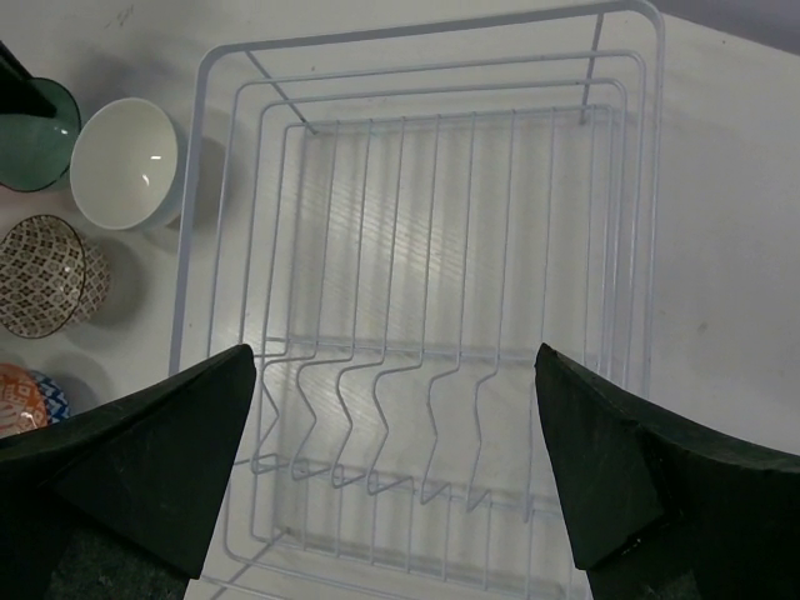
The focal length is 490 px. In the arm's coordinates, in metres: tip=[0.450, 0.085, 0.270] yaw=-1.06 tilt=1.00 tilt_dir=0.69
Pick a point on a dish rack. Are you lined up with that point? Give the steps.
Dish rack: at (431, 209)
Going straight down, the gripper lands at: (492, 351)
Gap right in the image: about -0.049 m
Gap up in the image: about 0.119 m
Image right, in the arm's axes = (cos(yaw), sin(yaw)) = (cos(-1.06), sin(-1.06)) = (0.489, -0.872)
Image up, in the arm's axes = (-sin(yaw), cos(yaw)) = (0.872, 0.489)
Move = gap right * image right + gap up * image up = -0.049 * (0.489, -0.872) + 0.119 * (0.872, 0.489) = (0.080, 0.101) m
New position = tip + move = (0.450, 0.085) + (0.080, 0.101) = (0.530, 0.186) m
Distance to move = sqrt(0.080^2 + 0.101^2) = 0.129 m
Lined up (within 0.02 m)? 0.129 >= 0.02, so no
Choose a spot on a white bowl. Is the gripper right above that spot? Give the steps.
White bowl: at (123, 169)
Going straight down, the gripper lands at: (492, 351)
Gap right in the image: about -0.346 m
Gap up in the image: about 0.172 m
Image right, in the arm's axes = (cos(yaw), sin(yaw)) = (cos(-1.06), sin(-1.06)) = (0.489, -0.872)
Image up, in the arm's axes = (-sin(yaw), cos(yaw)) = (0.872, 0.489)
Move = gap right * image right + gap up * image up = -0.346 * (0.489, -0.872) + 0.172 * (0.872, 0.489) = (-0.019, 0.386) m
New position = tip + move = (0.450, 0.085) + (-0.019, 0.386) = (0.431, 0.471) m
Distance to move = sqrt((-0.019)^2 + 0.386^2) = 0.386 m
Lined up (within 0.02 m)? 0.386 >= 0.02, so no
